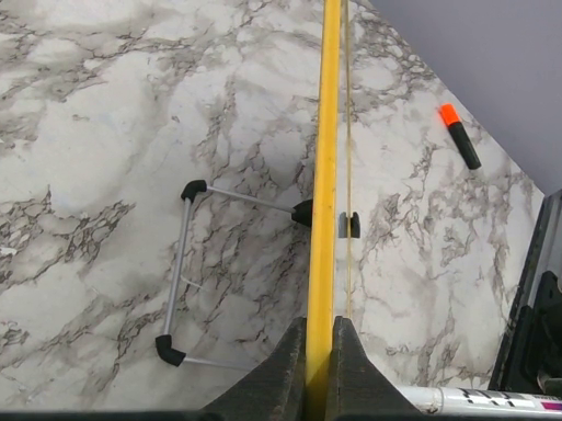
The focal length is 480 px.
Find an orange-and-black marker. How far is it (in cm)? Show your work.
Pixel: (449, 115)
Edges: (444, 104), (476, 168)
Size in the image = √((476 - 444)² + (168 - 104)²) = 72 px
Actual size ≈ 10.9 cm
Distance = focal length · actual size / size in the image = 480 · 10.9 / 72 = 72.7 cm
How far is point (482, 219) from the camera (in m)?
0.654
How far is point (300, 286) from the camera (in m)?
0.431
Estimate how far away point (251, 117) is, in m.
0.482
